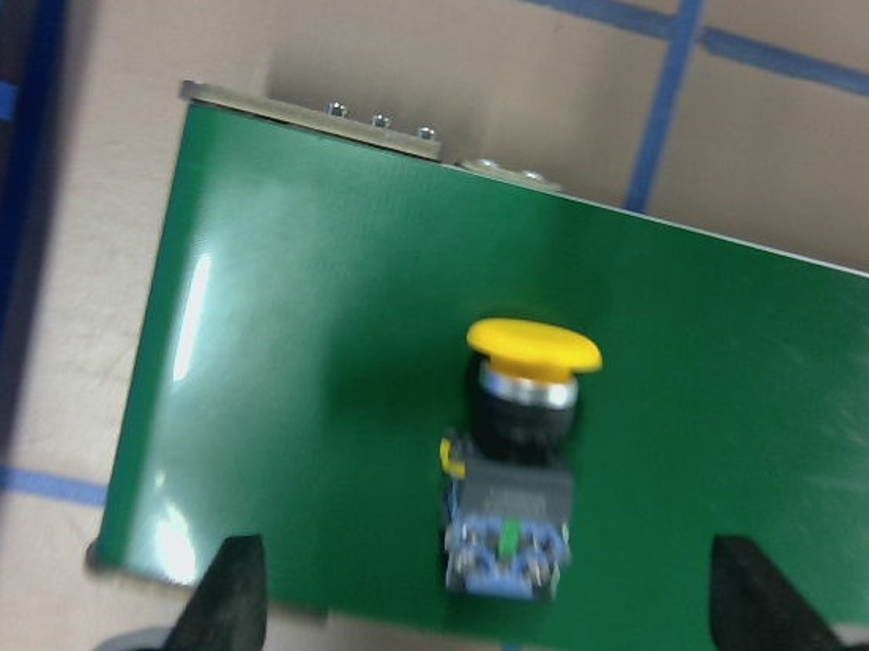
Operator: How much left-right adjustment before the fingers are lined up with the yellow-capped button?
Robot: Right 1.8 cm.
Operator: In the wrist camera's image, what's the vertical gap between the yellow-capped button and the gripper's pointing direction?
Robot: Up 3.1 cm.
